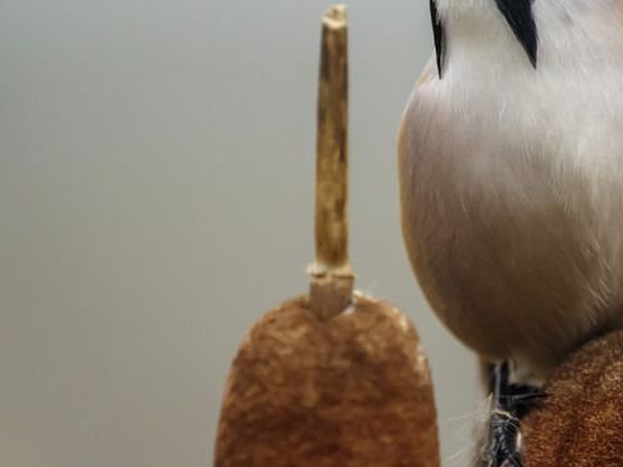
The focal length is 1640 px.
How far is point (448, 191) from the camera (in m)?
0.269
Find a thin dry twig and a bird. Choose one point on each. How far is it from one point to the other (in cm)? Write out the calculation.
Thin dry twig: pixel (331, 173), depth: about 21.6 cm
Bird: pixel (537, 143), depth: about 26.2 cm
Offset in the image plane: about 3.2 cm
Depth offset = 26.2 - 21.6 = 4.6 cm
Total distance = sqrt(offset in the image plane^2 + depth offset^2) = sqrt(3.2^2 + 4.6^2) = 5.6 cm
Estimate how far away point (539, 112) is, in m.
0.263
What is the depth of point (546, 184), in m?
0.265
